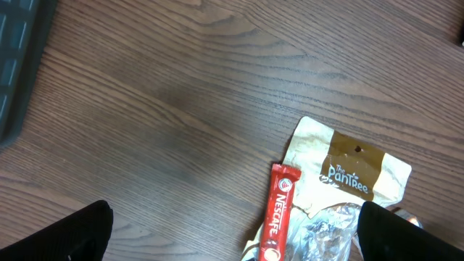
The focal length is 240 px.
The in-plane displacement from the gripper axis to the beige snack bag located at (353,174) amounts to 14.2 centimeters right and 9.6 centimeters down.
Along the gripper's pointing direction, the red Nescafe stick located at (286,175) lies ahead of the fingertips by 15.4 centimeters.
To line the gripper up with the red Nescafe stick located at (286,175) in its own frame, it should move 6.2 centimeters right and 9.5 centimeters down.
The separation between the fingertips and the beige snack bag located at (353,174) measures 23.2 centimeters.
